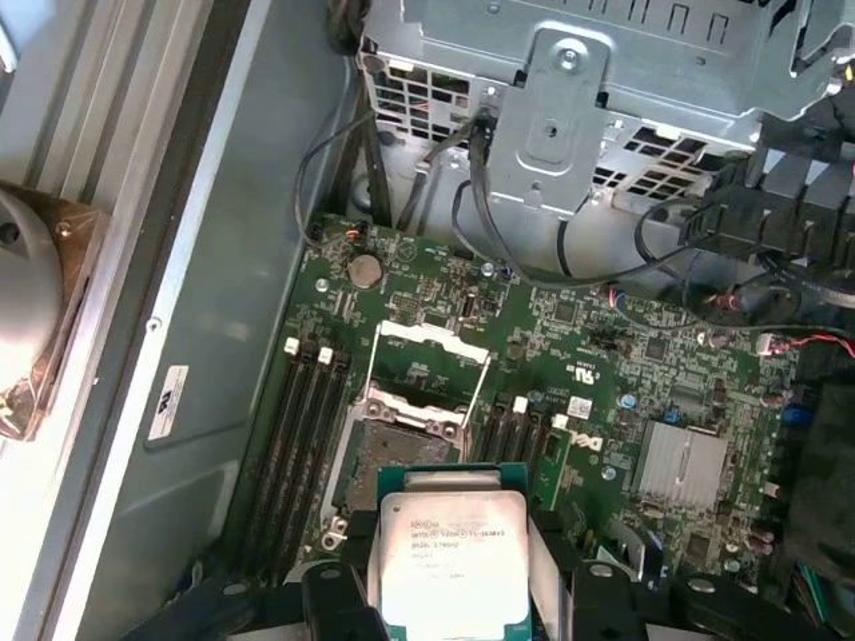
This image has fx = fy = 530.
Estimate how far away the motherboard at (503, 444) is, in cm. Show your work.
True span: about 30.1 cm
Edges: (265, 389), (761, 505)
Span in pixels = sqrt((761 - 265)^2 + (505 - 389)^2) = 509 px
Depth = focal length * true span / span in pixels = 530 * 30.1 / 509 = 31.3 cm
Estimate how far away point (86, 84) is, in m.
0.36
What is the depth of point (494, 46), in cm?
24.8
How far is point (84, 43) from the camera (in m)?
0.36
